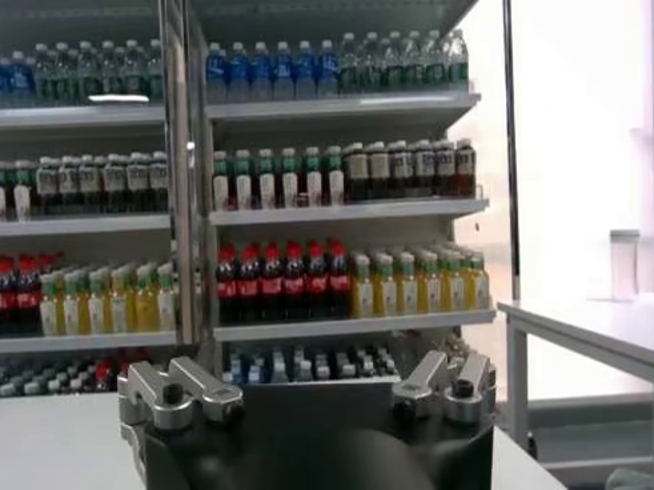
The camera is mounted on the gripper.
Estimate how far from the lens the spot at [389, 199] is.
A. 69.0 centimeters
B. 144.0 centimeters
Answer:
B
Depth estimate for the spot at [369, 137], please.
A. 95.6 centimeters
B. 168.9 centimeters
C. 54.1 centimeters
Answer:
B
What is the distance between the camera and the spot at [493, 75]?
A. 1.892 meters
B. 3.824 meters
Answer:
A
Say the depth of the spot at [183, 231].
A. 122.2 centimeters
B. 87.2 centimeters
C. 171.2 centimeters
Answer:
A
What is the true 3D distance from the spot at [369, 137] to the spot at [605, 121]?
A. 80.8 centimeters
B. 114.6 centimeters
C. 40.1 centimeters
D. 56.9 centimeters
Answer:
B
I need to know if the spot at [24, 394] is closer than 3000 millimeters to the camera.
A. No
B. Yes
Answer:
B
